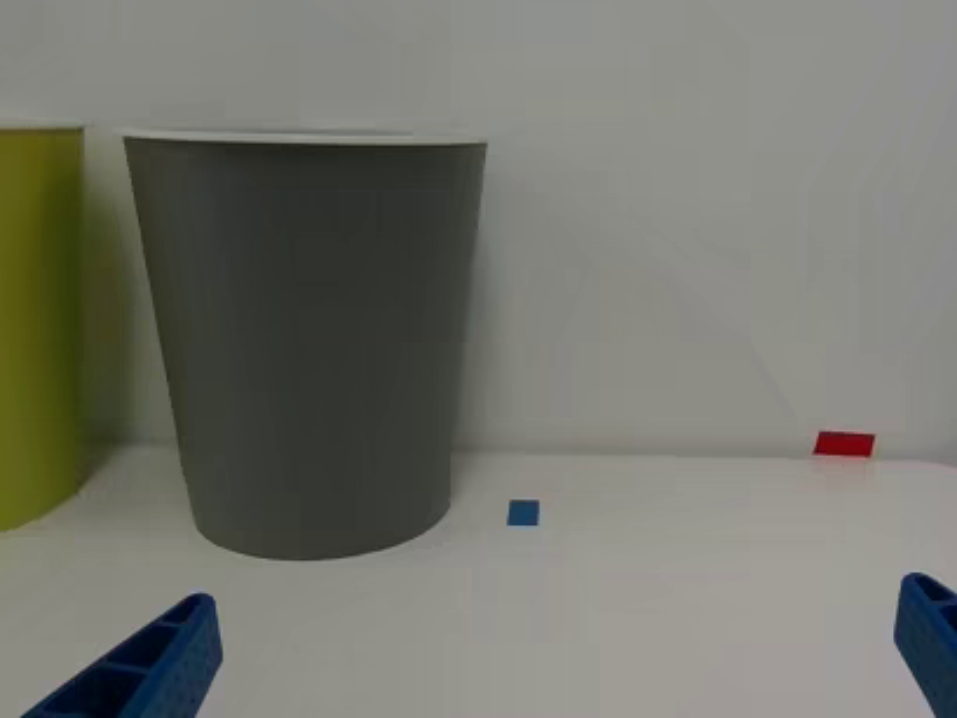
In order to be centred horizontally, the gray bin at (310, 343) would have to be shifted to the right.
In the photo, the light green bin at (36, 320) appears, relative to the gray bin at (310, 343), more to the left.
